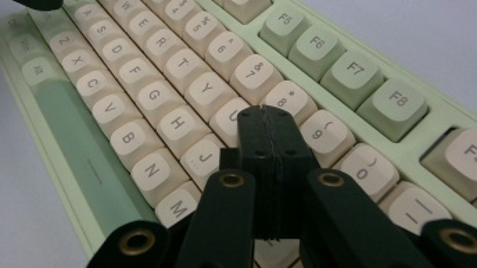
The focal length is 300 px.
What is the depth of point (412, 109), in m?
0.103
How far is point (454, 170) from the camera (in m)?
0.094
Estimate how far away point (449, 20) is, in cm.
16.6
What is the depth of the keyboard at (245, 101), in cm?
13.7
